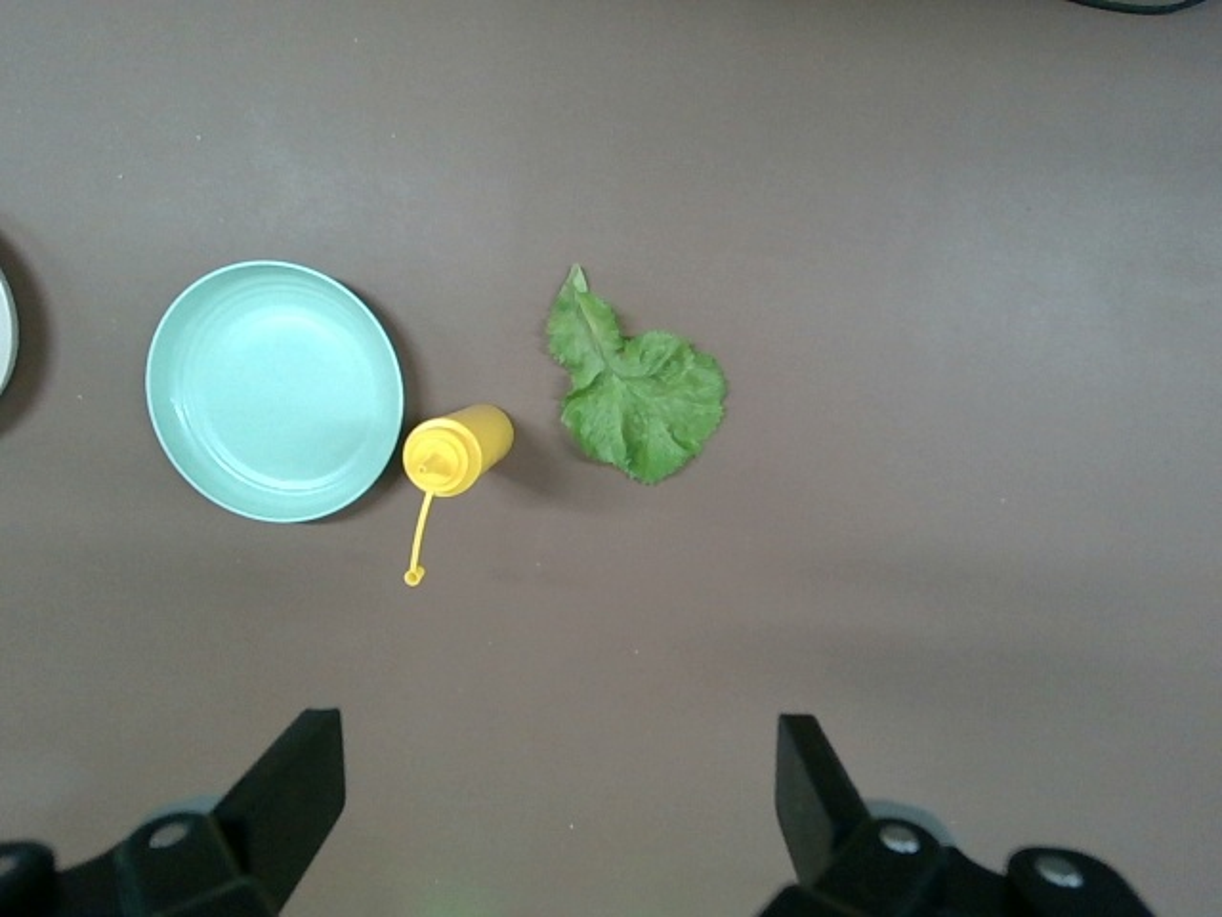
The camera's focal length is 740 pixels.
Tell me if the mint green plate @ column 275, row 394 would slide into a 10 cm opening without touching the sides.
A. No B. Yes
A.

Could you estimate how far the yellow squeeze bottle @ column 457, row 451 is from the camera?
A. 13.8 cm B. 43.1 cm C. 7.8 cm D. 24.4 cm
B.

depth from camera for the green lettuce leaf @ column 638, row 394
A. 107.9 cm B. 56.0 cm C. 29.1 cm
B.

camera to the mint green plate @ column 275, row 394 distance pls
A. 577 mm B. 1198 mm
A.

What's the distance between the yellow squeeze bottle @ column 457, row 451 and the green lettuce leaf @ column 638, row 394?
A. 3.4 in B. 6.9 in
B.

